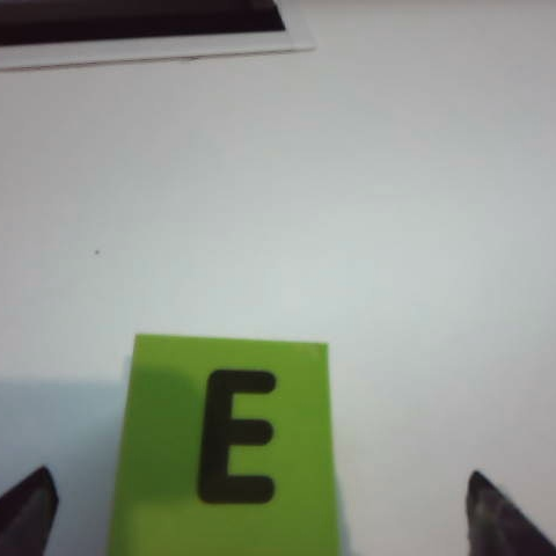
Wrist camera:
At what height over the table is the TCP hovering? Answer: 0.076 m
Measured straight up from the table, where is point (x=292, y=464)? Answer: 0.051 m
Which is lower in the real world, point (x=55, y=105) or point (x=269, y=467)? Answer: point (x=55, y=105)
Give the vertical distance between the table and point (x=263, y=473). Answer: 0.051 m
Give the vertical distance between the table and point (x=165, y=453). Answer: 0.051 m
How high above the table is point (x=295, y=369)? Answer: 0.050 m
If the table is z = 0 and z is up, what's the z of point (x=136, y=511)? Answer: 0.051 m
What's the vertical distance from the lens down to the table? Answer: 0.177 m
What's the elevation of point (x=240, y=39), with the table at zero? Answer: 0.000 m
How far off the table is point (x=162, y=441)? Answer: 0.051 m
